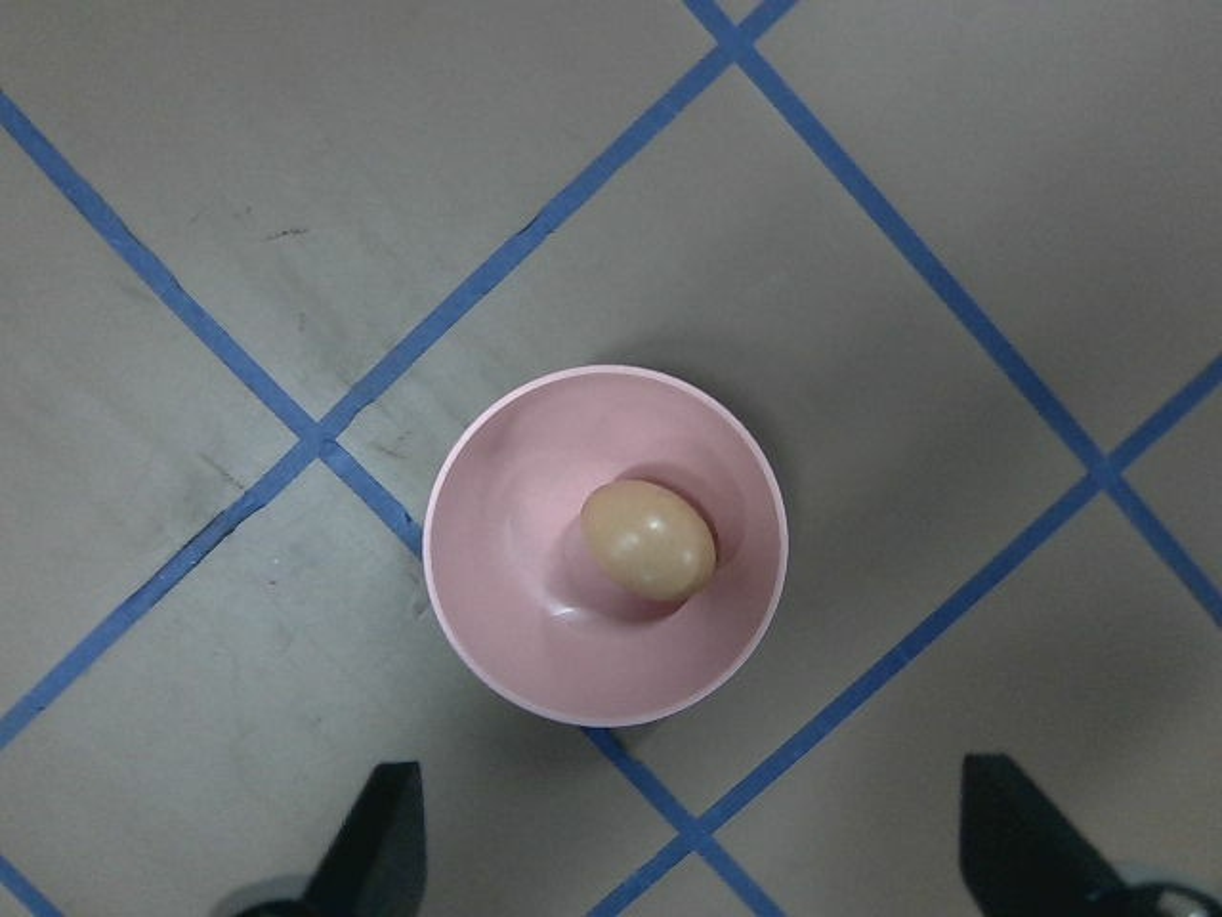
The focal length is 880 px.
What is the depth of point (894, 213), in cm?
37.4
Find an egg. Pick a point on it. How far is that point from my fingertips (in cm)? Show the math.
Where the fingertips would meet: pixel (684, 778), depth ~ 16.0 cm
Egg: pixel (652, 543), depth ~ 34.7 cm
Forward = object depth - fingertip depth = 34.7 - 16.0 = 18.7 cm
Right of the fingertips ~ 0.1 cm
Down from the fingertips ~ -2.4 cm
Straight-line distance = sqrt(forward**2 + right**2 + down**2) = sqrt(18.7**2 + 0.1**2 + (-2.4)**2) = 18.9 cm
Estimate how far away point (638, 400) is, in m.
0.346
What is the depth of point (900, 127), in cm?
37.0
